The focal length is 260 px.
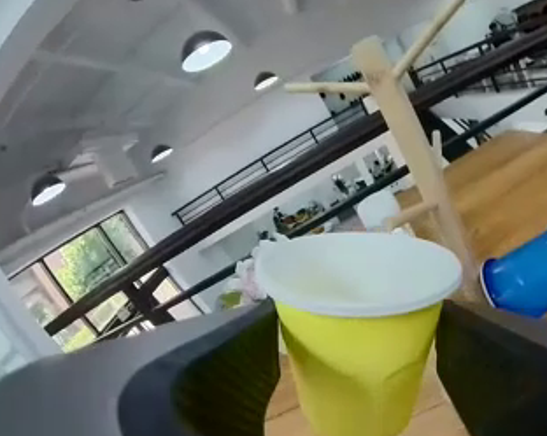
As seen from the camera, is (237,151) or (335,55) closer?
(335,55)

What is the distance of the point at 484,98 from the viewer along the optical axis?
2984mm

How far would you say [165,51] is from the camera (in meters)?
4.016

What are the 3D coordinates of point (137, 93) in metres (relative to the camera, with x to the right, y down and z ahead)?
(-2.762, -2.283, 4.859)

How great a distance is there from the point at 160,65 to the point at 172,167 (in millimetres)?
2791

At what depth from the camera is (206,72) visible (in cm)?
577.1

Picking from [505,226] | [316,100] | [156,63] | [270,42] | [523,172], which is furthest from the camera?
[316,100]

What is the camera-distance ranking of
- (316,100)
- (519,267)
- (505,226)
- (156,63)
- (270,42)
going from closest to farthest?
(519,267)
(505,226)
(156,63)
(270,42)
(316,100)

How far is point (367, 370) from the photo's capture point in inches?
2.80

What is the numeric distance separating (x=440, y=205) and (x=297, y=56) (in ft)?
21.423

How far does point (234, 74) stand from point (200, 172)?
8.229 ft

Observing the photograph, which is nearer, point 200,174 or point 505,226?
point 505,226

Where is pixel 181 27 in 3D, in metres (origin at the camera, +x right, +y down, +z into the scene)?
(-1.610, -2.851, 3.596)

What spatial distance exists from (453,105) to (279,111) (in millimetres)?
4056

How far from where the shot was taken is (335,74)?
20.594 ft

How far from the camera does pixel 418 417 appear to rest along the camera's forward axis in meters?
0.227

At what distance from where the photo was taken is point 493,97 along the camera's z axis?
277.2 cm

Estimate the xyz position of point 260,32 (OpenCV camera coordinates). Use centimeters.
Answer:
(-51.2, -405.5, 515.7)

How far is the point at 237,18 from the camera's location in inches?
165.80

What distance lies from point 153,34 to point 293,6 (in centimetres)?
290.6

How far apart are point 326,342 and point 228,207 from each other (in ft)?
2.965

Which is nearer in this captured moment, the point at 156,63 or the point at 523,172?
the point at 523,172

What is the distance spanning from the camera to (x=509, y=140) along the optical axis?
19.94 inches
